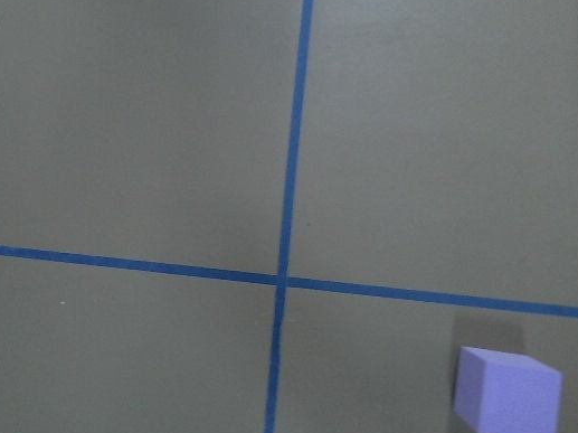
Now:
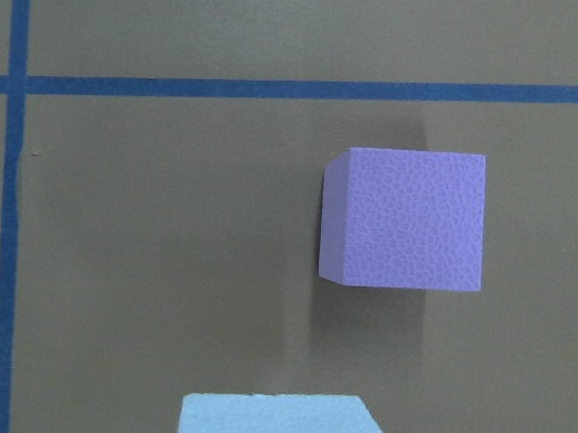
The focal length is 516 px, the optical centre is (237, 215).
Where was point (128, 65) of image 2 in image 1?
[347, 275]
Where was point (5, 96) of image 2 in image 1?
[274, 287]
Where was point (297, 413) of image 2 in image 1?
out of view
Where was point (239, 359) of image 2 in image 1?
out of view
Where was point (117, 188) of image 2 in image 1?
[336, 347]
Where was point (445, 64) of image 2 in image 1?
[541, 290]
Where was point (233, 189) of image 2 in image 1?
[404, 354]
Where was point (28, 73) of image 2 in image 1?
[288, 275]
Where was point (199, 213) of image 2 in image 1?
[383, 366]
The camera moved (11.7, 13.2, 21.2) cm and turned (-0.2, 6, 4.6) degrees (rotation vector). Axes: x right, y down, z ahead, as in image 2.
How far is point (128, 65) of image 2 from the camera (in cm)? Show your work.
In image 1: (347, 275)
Lens distortion: small
With the camera's turn undone = (347, 275) rotated by (0.2, -6, -4.6) degrees = (296, 265)
Shift in y = 265 - 65 = 200 px
Pixels from centre = 265 - 215 = 50 px
Depth = (focal length * move down - pixels from centre * move ahead) / shift = (516 * 13.2 - 50 * 21.2) / 200 = (6811.2 - 1060) / 200 = 5751.2 / 200 = 28.8 cm
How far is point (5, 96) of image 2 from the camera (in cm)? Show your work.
In image 1: (274, 287)
Lens distortion: small
With the camera's turn undone = (274, 287) rotated by (0.2, -6, -4.6) degrees = (226, 284)
Shift in x = 226 - 5 = 221 px
Pixels from centre = 226 - 237 = -11 px
Depth = (focal length * move right - pixels from centre * move ahead) / shift = (516 * 11.7 - (-11) * 21.2) / 221 = (6037.2 - (-233.2)) / 221 = 6270.4 / 221 = 28.4 cm
